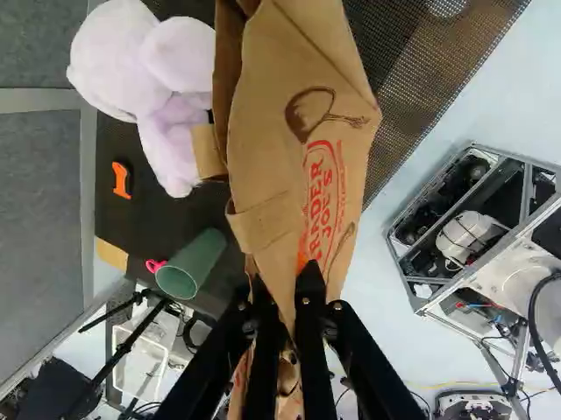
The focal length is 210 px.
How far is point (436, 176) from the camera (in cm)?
95.0
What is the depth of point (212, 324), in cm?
102.1
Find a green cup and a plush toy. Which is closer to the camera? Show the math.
Green cup: at (197, 260), depth ≈ 44.2 cm
Plush toy: at (179, 56), depth ≈ 25.1 cm
Comparison: 25.1 < 44.2
Closer to the camera: plush toy
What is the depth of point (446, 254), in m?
0.701
